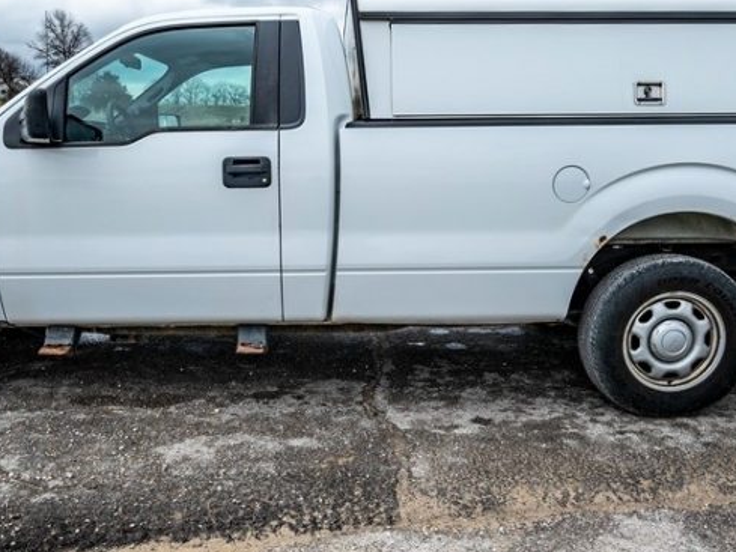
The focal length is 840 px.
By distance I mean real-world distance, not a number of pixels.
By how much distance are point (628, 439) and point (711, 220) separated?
1200 mm

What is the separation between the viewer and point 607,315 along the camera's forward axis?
4.09 m

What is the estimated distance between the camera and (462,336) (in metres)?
5.85

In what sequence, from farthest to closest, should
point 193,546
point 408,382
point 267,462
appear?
point 408,382 > point 267,462 > point 193,546

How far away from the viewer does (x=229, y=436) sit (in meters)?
3.92

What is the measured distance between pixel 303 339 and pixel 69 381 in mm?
1598

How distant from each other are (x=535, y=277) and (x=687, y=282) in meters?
0.72

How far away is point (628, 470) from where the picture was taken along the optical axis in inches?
144

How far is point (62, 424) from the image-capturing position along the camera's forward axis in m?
4.03

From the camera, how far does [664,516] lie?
3249 millimetres

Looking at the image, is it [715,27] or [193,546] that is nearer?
[193,546]

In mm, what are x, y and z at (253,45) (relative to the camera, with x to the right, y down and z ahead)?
(-569, -1143, 4160)

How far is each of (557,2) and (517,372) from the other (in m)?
2.11

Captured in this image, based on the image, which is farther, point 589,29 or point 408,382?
point 408,382

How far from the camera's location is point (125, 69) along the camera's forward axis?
163 inches

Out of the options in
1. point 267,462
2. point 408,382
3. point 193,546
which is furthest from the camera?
point 408,382

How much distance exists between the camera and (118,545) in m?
2.98

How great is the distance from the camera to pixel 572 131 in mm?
4044

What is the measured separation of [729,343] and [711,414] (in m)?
0.41

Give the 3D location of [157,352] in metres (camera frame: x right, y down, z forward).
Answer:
(-1.33, 0.48, 5.25)

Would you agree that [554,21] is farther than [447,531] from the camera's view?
Yes

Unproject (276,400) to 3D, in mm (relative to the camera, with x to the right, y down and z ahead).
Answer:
(-486, 659, 4426)

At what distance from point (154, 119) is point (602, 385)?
257 centimetres
